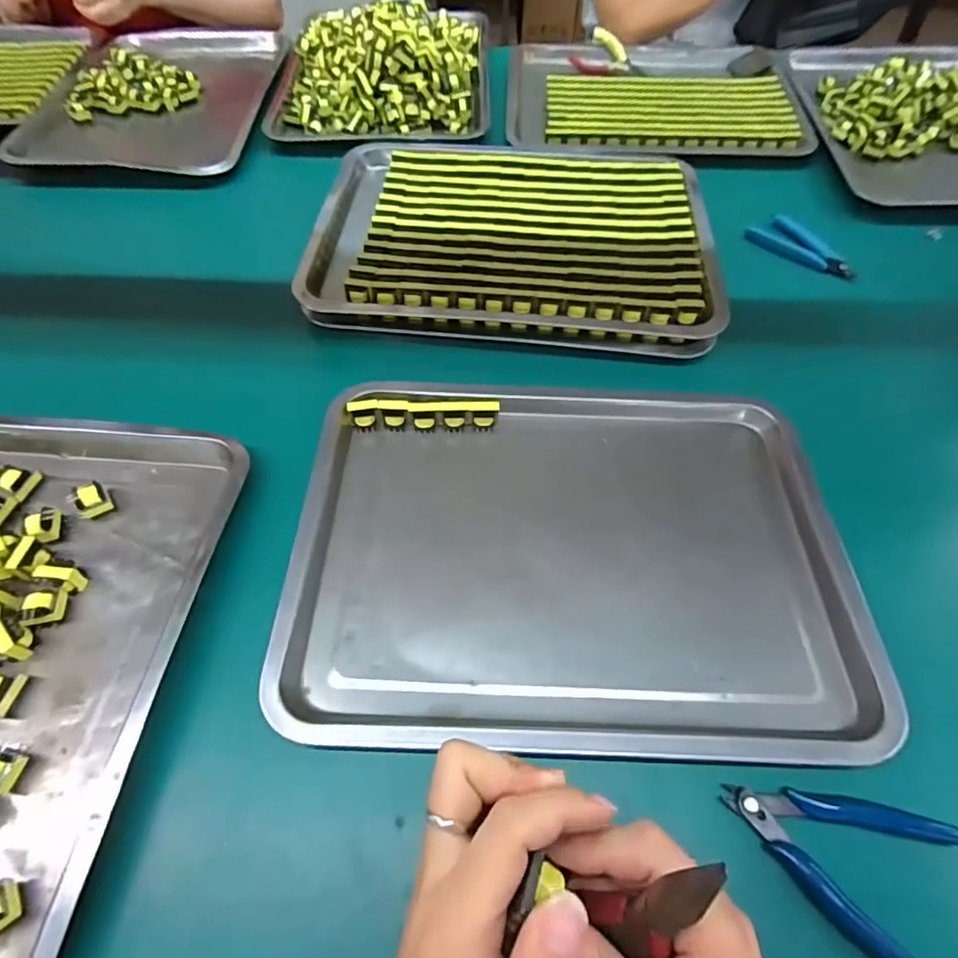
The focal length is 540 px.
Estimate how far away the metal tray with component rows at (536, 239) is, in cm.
55.8
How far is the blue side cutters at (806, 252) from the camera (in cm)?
59.6
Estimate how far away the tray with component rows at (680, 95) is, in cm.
75.4
